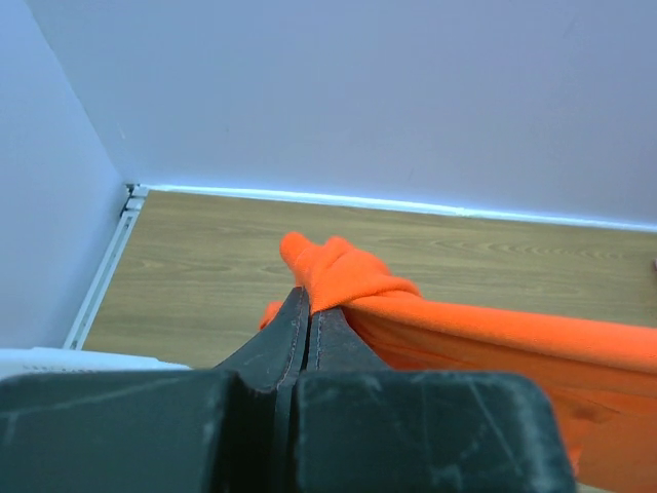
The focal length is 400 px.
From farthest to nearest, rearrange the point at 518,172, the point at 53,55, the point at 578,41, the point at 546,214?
the point at 546,214 > the point at 518,172 > the point at 53,55 > the point at 578,41

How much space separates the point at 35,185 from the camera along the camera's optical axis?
0.518m

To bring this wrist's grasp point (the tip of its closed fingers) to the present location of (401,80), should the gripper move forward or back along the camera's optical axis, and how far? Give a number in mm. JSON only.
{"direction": "forward", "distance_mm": 395}

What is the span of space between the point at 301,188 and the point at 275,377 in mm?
671

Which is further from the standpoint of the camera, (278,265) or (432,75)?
(278,265)

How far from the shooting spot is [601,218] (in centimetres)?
73.3

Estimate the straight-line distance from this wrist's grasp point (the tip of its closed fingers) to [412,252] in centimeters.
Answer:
54.2

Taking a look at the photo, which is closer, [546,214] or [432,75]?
[432,75]

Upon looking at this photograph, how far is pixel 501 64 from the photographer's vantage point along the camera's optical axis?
517 mm

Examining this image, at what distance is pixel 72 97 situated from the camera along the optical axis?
57.8cm

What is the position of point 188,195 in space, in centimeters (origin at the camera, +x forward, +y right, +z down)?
(71.5, -25.5, -10.1)

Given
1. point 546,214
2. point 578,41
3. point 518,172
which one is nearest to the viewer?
point 578,41

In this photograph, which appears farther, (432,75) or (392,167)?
(392,167)

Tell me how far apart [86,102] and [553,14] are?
648 millimetres

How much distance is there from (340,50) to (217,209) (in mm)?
336

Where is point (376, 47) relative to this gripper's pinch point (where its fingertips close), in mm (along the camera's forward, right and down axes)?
(360, 63, -277)

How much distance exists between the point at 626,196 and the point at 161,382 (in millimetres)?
850

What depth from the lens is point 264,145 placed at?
652 mm

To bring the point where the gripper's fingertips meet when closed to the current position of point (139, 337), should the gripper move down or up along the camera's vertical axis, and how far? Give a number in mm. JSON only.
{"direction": "down", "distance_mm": 104}

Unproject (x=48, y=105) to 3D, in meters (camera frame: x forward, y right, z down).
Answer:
(0.533, -0.379, -0.197)

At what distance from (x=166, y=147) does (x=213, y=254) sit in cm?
19.8

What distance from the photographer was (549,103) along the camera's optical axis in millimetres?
558

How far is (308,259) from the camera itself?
145 millimetres

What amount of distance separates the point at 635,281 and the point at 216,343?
683mm

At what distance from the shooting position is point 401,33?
19.43 inches

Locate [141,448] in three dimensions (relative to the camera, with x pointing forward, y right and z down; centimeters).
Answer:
(3.0, -1.4, 1.5)

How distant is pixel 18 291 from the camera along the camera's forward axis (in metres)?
0.501
